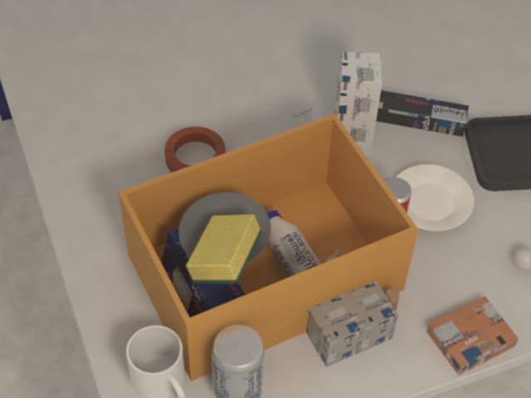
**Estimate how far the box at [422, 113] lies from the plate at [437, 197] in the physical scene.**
0.17 m

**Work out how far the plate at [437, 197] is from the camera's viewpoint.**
1.75 m

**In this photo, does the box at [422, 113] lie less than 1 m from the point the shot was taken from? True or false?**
false

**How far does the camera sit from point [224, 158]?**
1.58 m

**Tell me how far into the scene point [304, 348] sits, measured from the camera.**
1.57 m

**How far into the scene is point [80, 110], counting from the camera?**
1.87 m

